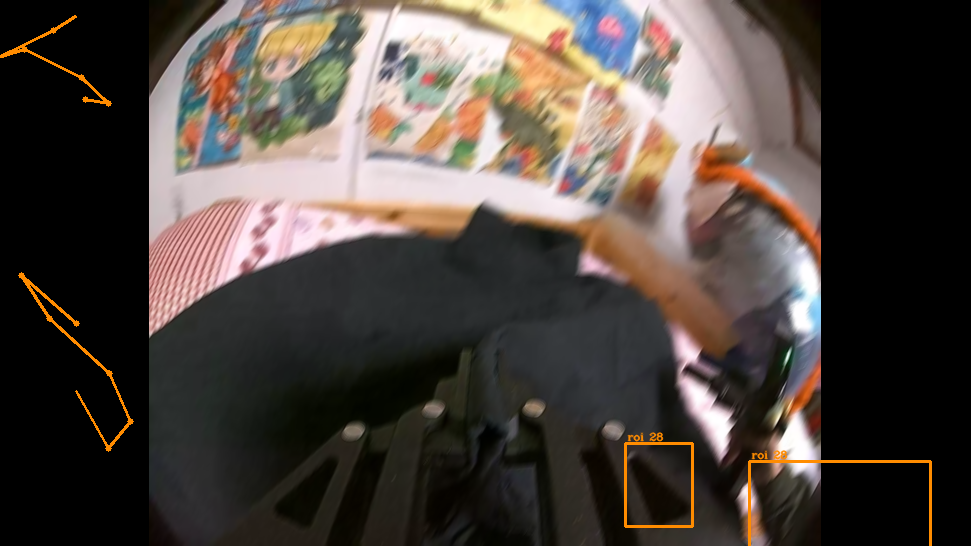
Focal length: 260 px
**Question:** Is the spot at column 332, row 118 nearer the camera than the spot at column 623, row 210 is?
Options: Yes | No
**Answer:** Yes

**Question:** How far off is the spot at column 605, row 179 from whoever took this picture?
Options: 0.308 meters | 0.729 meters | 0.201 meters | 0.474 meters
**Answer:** 0.729 meters

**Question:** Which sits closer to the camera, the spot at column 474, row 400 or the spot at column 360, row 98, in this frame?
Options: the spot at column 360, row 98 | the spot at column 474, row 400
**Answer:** the spot at column 474, row 400

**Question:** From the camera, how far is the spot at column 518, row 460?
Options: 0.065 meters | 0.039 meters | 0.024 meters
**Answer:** 0.065 meters

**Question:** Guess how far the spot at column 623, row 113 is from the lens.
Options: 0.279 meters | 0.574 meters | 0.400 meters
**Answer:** 0.574 meters

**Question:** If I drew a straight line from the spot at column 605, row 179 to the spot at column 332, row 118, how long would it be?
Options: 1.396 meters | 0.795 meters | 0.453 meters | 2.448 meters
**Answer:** 0.795 meters

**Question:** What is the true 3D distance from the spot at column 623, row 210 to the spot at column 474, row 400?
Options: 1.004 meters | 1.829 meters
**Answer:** 1.004 meters

